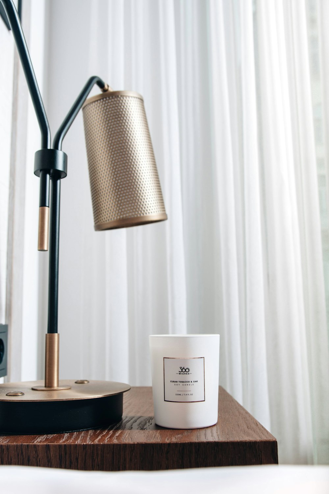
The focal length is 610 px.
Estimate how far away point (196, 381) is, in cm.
59.7
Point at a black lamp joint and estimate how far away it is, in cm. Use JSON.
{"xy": [51, 163], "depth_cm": 65.6}
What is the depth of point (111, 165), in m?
0.722
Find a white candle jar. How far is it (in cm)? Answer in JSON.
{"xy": [185, 380], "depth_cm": 59.7}
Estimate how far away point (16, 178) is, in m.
0.901
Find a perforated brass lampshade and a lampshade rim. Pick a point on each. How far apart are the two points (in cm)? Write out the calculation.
Perforated brass lampshade: at (121, 162), depth: about 71.8 cm
Lampshade rim: at (131, 222), depth: about 70.4 cm
Gap in the image plane: about 7.1 cm
Depth gap = 71.8 - 70.4 = 1.4 cm
Distance = sqrt(gap in the image plane^2 + depth gap^2) = sqrt(7.1^2 + 1.4^2) = 7.2 cm
